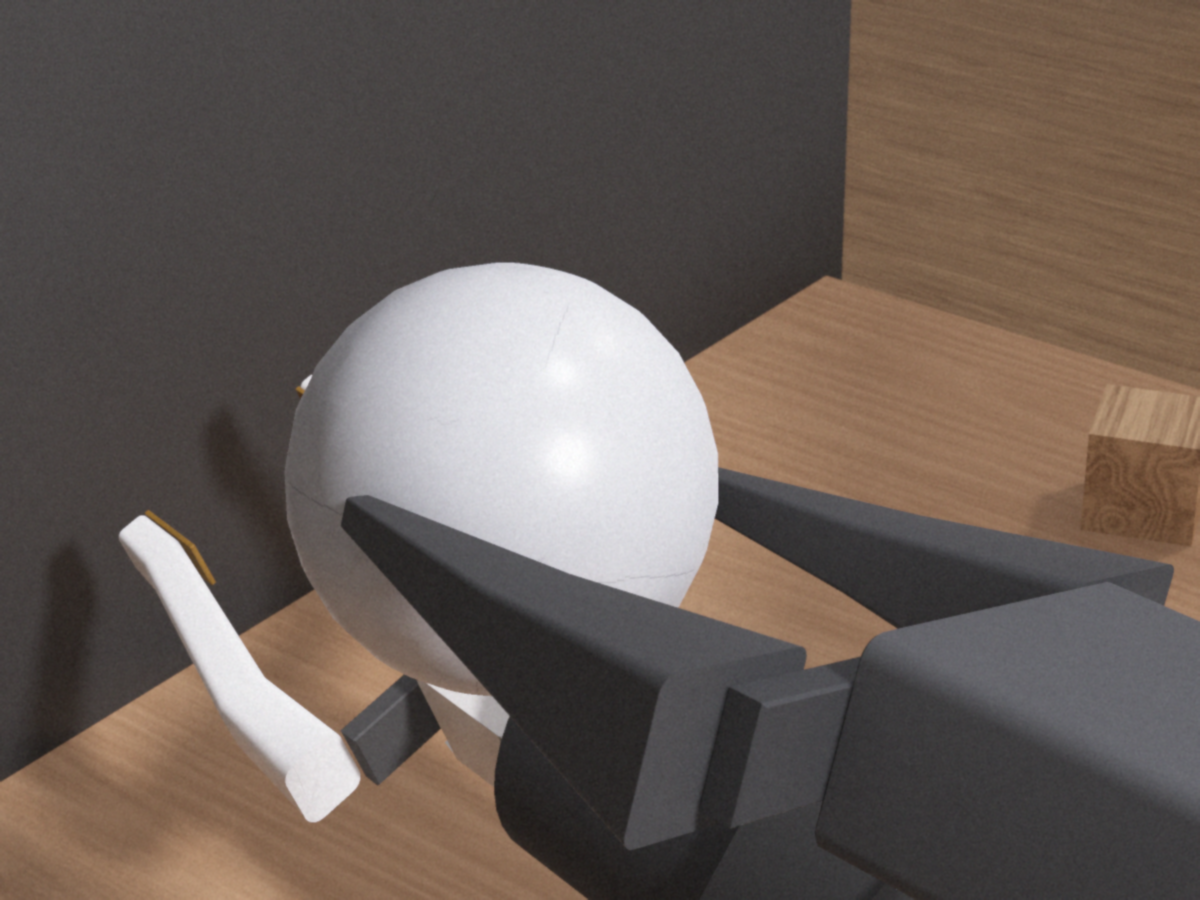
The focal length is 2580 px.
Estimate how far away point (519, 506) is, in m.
0.36
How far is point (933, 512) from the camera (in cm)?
89.3
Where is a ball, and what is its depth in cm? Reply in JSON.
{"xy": [501, 446], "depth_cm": 36.5}
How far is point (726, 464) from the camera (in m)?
0.93
